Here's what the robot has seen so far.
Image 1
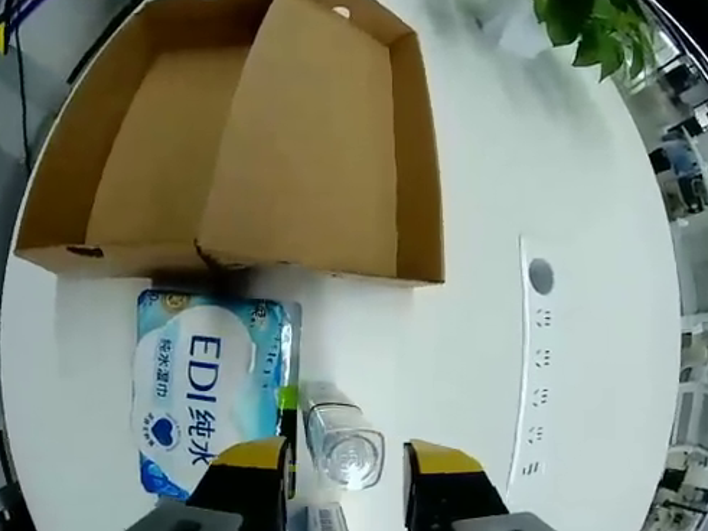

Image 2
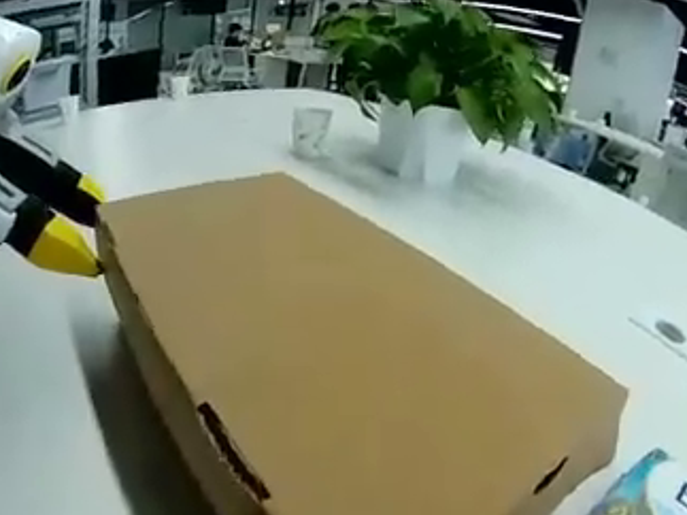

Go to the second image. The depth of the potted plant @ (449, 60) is 0.578m.
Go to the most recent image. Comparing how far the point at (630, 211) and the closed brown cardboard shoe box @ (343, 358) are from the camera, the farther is the point at (630, 211).
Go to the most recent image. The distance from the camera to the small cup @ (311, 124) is 0.749m.
